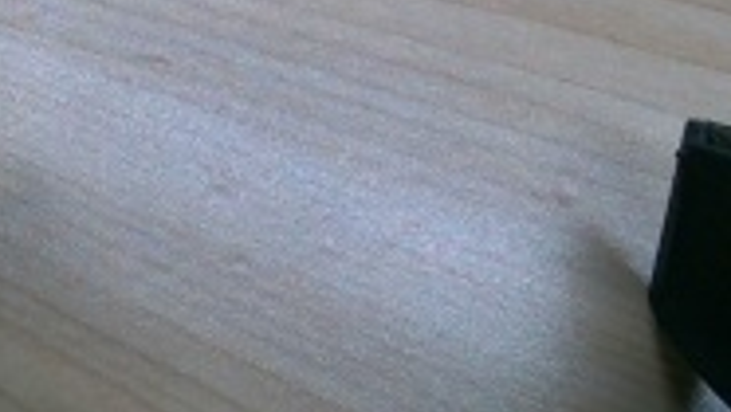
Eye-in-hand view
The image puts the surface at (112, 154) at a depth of 10.4 cm.
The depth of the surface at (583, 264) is 10.8 cm.
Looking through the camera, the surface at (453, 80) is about 11.5 cm away.
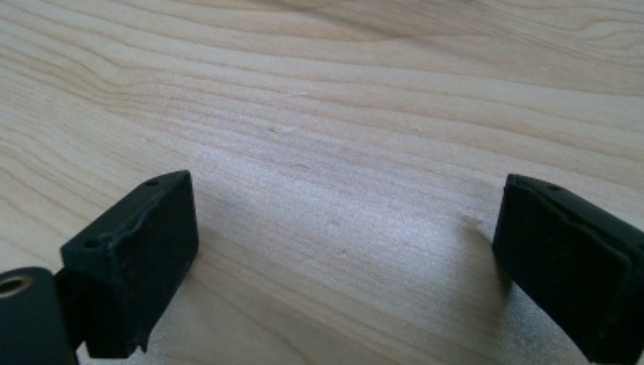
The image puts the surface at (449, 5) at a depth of 14.4 cm.
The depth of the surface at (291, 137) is 11.6 cm.
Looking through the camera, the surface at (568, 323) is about 6.9 cm away.
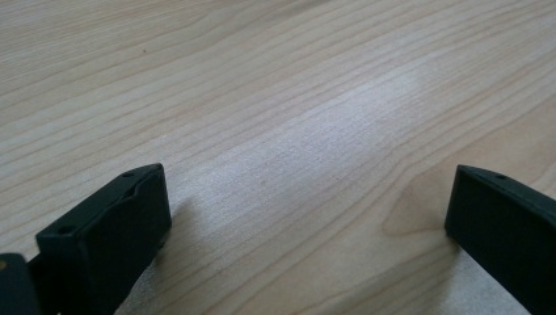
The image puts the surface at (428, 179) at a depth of 10.6 cm.
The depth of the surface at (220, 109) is 11.9 cm.
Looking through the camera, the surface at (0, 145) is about 11.1 cm away.
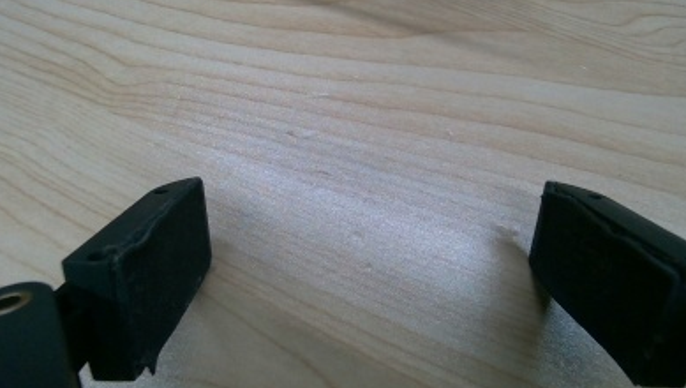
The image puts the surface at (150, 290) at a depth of 6.1 cm.
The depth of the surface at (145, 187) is 10.8 cm.
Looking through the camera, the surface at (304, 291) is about 9.7 cm away.
